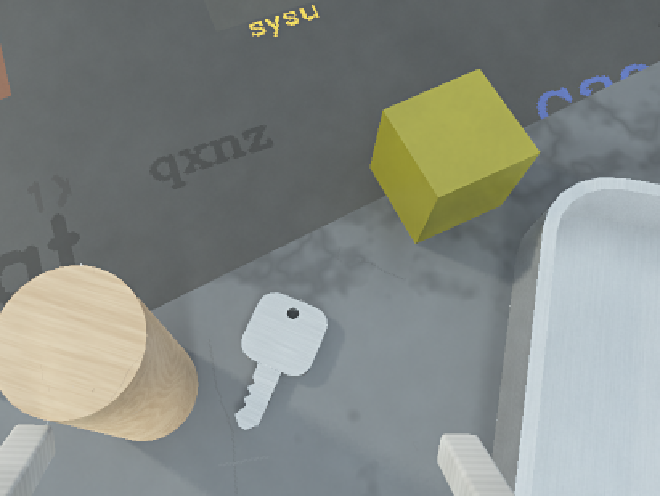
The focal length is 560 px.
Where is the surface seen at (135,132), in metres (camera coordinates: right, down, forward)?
(-0.075, -0.045, 0.213)

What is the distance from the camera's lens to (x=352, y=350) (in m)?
0.184

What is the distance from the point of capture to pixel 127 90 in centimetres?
22.0

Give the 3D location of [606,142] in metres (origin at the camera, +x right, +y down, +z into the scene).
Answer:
(0.098, -0.037, 0.219)

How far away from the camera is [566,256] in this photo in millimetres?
198

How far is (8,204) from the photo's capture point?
19.8 cm

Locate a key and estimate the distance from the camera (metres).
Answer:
(278,349), 0.179 metres

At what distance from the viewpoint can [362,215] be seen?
20.3 cm

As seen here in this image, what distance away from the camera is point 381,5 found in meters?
0.241

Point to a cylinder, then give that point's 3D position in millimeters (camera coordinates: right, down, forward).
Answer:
(92, 357), at (-51, 23, 114)

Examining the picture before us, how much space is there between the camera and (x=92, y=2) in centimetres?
23.7

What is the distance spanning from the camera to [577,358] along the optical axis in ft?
0.604

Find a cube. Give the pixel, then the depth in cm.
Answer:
[450, 154], 17.5 cm
